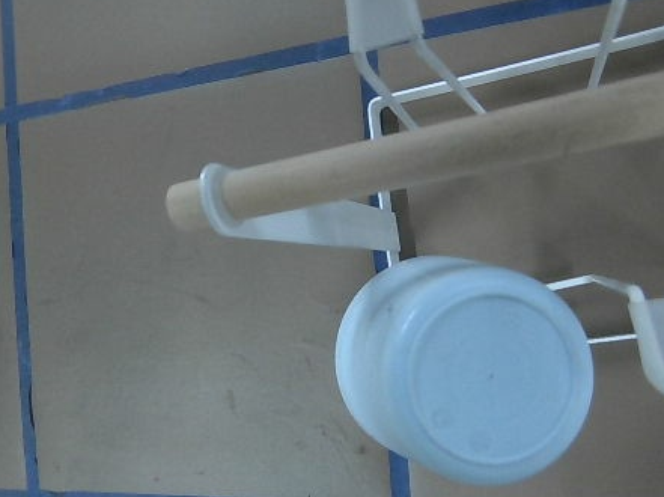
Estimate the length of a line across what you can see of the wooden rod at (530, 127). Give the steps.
True size ≈ 1.3 cm
Opposite edges: (525, 102), (538, 159)
Size in the image = sqrt((538 - 525)^2 + (159 - 102)^2) = 58 px
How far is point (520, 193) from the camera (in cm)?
33.1
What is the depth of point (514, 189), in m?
0.331
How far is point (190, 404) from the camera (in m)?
0.393
